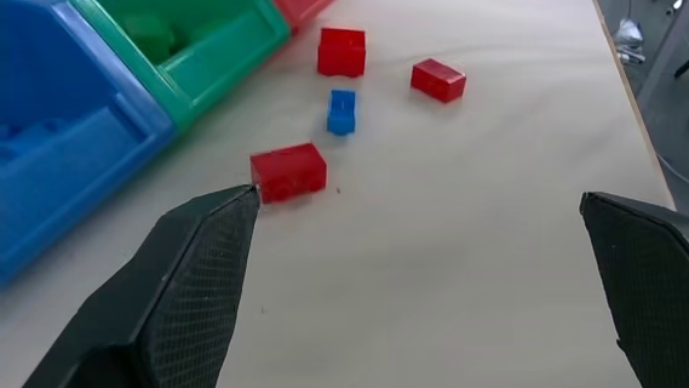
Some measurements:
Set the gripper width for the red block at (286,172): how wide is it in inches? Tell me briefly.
0.9 inches or so.
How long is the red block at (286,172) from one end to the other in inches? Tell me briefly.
Somewhere around 1.4 inches.
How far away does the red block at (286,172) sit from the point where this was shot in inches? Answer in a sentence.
The depth is 8.7 inches.
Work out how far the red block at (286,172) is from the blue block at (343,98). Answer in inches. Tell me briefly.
approx 3.0 inches
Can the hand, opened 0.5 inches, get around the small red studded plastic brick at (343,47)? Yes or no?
no
